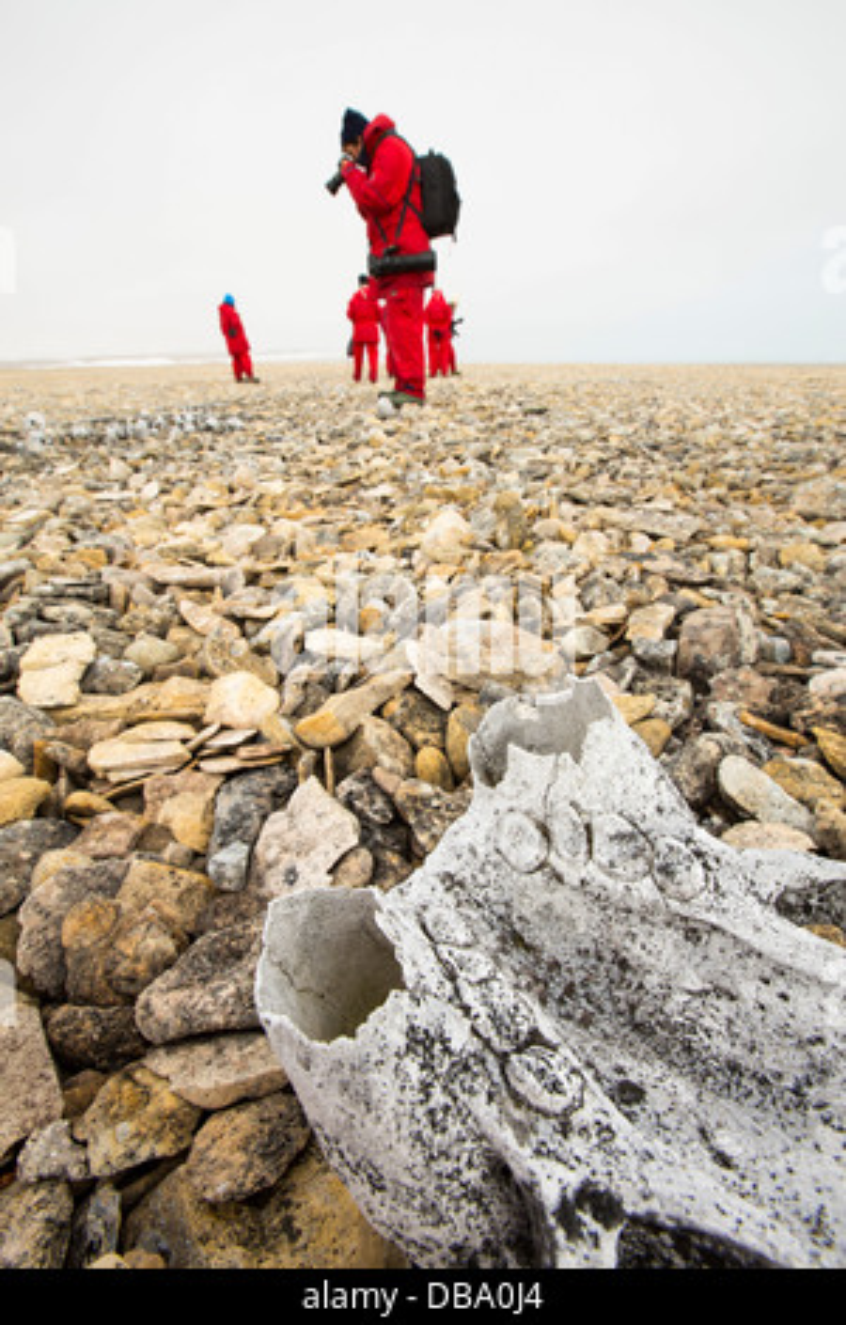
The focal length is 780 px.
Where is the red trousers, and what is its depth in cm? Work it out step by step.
Location: (404, 336)
Endpoints: (401, 286), (410, 393)
Apparent span = √((410 − 401)² + (393 − 286)²) = 107 px
Real span ≈ 66.0 cm
Distance from the camera = focal length × real span ÷ apparent span = 780 × 66.0 ÷ 107 = 481.1 cm
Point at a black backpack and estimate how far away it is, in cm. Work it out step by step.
Location: (432, 193)
Endpoints: (393, 131), (441, 235)
Apparent span = √((441 − 393)² + (235 − 131)²) = 115 px
Real span ≈ 65.5 cm
Distance from the camera = focal length × real span ÷ apparent span = 780 × 65.5 ÷ 115 = 444.3 cm
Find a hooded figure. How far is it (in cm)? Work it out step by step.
Location: (393, 232)
Endpoints: (373, 119), (418, 404)
Apparent span = √((418 − 373)² + (404 − 119)²) = 289 px
Real span ≈ 164.0 cm
Distance from the camera = focal length × real span ÷ apparent span = 780 × 164.0 ÷ 289 = 442.6 cm
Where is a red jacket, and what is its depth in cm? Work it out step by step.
Location: (390, 195)
Endpoints: (373, 119), (410, 283)
Apparent span = √((410 − 373)² + (283 − 119)²) = 168 px
Real span ≈ 93.2 cm
Distance from the camera = focal length × real span ÷ apparent span = 780 × 93.2 ÷ 168 = 432.7 cm
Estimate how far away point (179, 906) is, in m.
1.619
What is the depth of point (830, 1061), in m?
1.303
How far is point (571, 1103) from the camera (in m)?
1.244
